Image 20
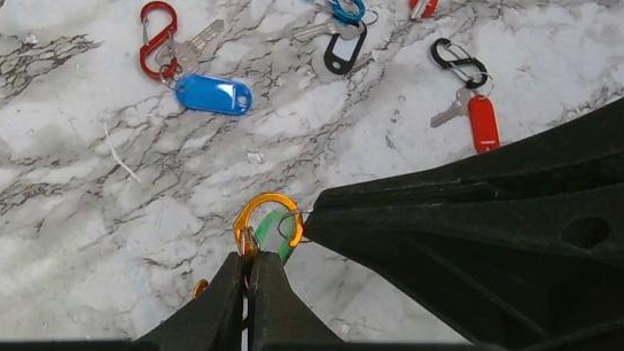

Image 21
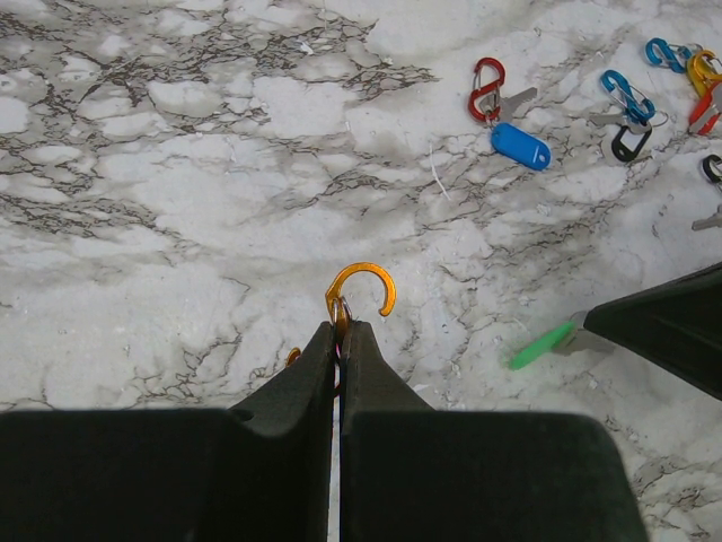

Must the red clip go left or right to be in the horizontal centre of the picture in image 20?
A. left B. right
B. right
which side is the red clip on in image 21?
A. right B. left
A. right
